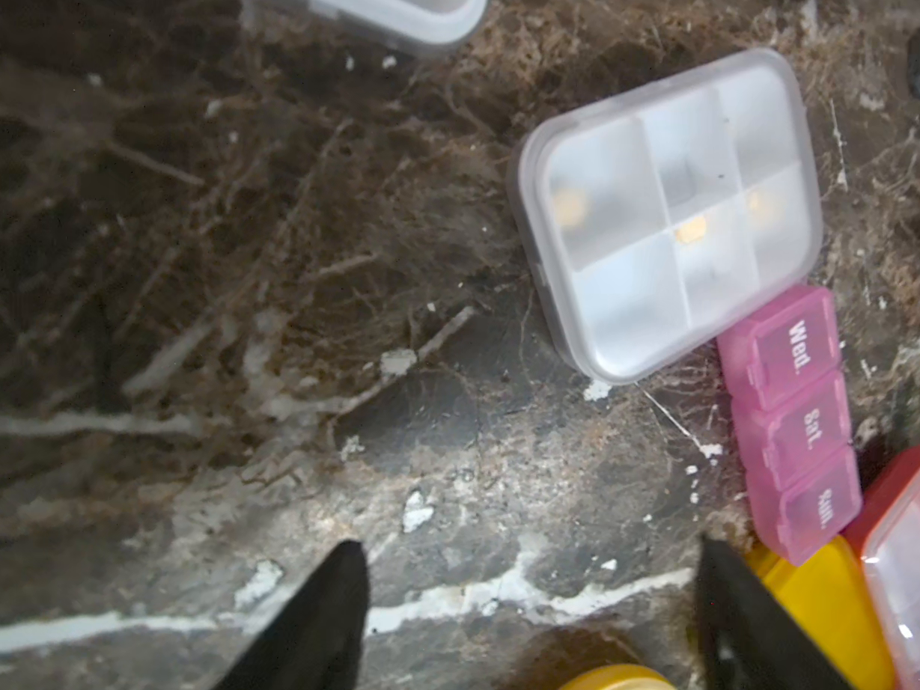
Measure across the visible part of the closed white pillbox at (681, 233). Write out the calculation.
True size ≈ 7.2 cm
Endpoints: (632, 90), (717, 335)
Size in the image = sqrt((717 - 632)^2 + (335 - 90)^2) = 259 px
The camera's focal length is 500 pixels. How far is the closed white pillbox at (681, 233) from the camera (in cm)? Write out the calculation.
Depth = focal length * true size / size in the image = 500 * 7.2 / 259 = 13.9 cm
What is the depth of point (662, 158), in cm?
13.7
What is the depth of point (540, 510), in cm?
15.5
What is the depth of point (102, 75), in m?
0.100
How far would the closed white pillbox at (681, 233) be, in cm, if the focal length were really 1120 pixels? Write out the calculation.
Depth = focal length * true size / size in the image = 1120 * 7.2 / 259 = 31.1 cm
